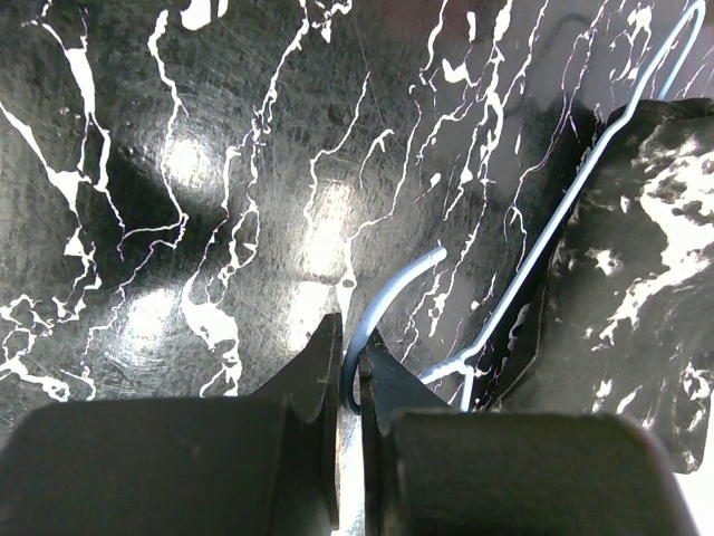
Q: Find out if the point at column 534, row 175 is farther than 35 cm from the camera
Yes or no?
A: No.
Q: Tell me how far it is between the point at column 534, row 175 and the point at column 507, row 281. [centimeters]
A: Straight line: 6.7 cm.
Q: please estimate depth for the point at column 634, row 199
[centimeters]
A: Depth: 24.6 cm.
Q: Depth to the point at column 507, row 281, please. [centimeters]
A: 27.4 cm.
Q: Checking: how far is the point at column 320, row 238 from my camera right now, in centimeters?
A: About 18.7 cm from the camera.
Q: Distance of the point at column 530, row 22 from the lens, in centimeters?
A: 20.9 cm from the camera.
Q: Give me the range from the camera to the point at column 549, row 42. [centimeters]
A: Estimated at 22.1 cm.
